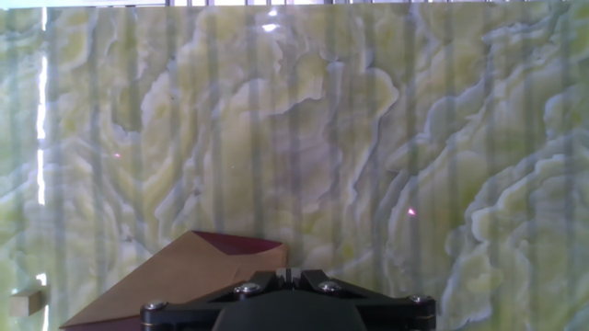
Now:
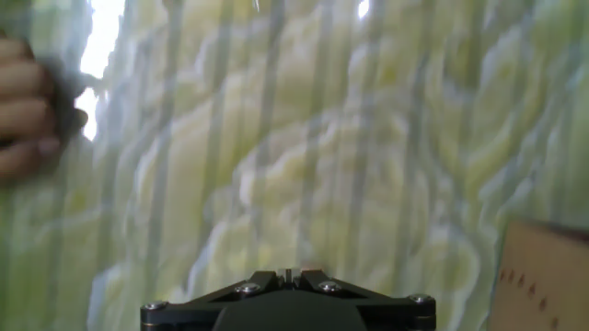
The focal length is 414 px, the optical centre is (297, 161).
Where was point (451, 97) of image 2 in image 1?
[122, 138]
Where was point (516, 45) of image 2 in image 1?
[167, 91]
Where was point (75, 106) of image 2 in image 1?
out of view
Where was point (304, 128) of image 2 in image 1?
[8, 179]
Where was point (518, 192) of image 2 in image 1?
[186, 205]
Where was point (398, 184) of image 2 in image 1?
[91, 213]
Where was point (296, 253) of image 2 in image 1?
[18, 279]
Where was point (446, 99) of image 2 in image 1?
[119, 140]
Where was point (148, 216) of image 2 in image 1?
out of view
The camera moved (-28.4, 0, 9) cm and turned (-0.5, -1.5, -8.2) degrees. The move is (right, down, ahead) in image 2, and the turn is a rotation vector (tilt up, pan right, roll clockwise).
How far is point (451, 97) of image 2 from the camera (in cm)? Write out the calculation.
In image 1: (122, 138)
Lens distortion: small
Corrected for the turn = (122, 138) rotated by (0.5, 1.5, 8.2) degrees = (140, 111)
Parallax in x = 140 - 451 = -311 px
Pixels from centre = 140 - 297 = -157 px
Depth = (focal length · move right - pixels from centre · move ahead) / parallax = (414 · (-28.4) - (-157) · 9) / (-311) = (-11757.6 - (-1413)) / (-311) = -10344.6 / (-311) = 33.3 cm
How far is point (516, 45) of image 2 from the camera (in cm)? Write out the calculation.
In image 1: (167, 91)
Lens distortion: small
Corrected for the turn = (167, 91) rotated by (0.5, 1.5, 8.2) degrees = (190, 71)
Parallax in x = 190 - 516 = -326 px
Pixels from centre = 190 - 297 = -107 px
Depth = (focal length · move right - pixels from centre · move ahead) / parallax = (414 · (-28.4) - (-107) · 9) / (-326) = (-11757.6 - (-963)) / (-326) = -10794.6 / (-326) = 33.1 cm
